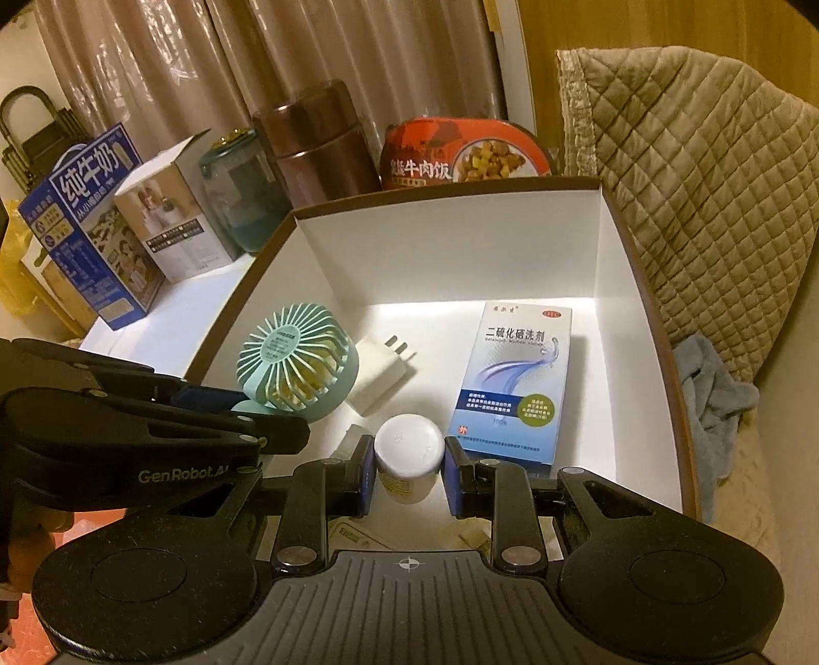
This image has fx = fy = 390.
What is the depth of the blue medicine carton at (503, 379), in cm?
25.0
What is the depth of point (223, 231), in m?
0.48
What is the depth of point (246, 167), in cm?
40.3
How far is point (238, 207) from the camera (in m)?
0.43
